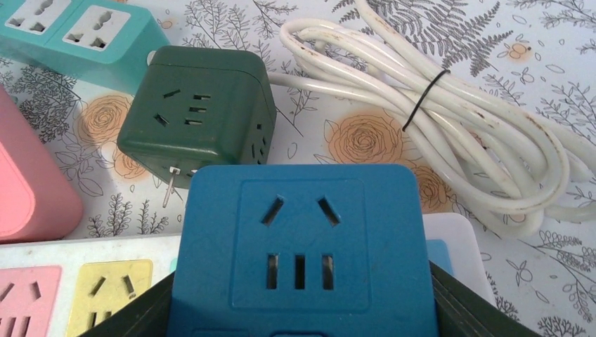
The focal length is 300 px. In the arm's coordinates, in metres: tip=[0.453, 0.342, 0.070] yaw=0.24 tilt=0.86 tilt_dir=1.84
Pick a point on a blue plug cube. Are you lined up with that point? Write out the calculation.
Blue plug cube: pixel (303, 259)
Spot straight below the gripper: (305, 278)
Gap right in the picture ≈ 0.000 m
Gap up in the picture ≈ 0.002 m
Picture right, in the arm's axes = (cos(yaw), sin(yaw)) = (cos(0.24), sin(0.24)) = (0.971, 0.238)
Picture up, in the arm's axes = (-sin(yaw), cos(yaw)) = (-0.238, 0.971)
Move = gap right · picture right + gap up · picture up = 0.000 · (0.971, 0.238) + 0.002 · (-0.238, 0.971) = (0.000, 0.002) m
Target = tip + move = (0.453, 0.342) + (0.000, 0.002) = (0.453, 0.344) m
Length of the move = √(0.000² + 0.002²) = 0.002 m
Lined up (within 0.02 m)? 0.002 < 0.02, so yes
